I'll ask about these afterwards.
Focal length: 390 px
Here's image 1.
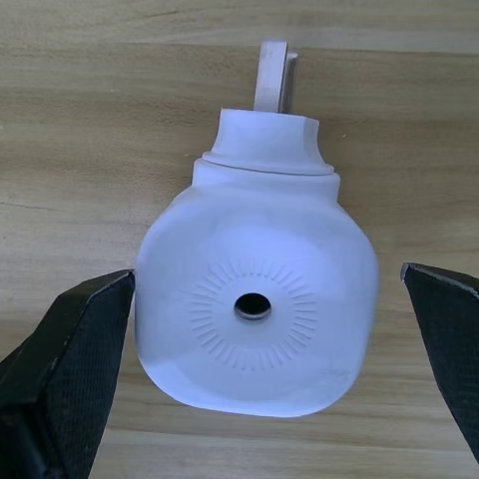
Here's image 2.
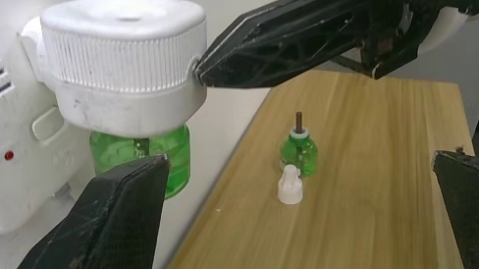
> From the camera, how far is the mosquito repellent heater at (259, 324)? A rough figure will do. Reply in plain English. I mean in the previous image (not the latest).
It's roughly 9 cm from the lens.
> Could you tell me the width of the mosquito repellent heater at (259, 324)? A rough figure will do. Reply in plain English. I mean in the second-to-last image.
My estimate is 5 cm.
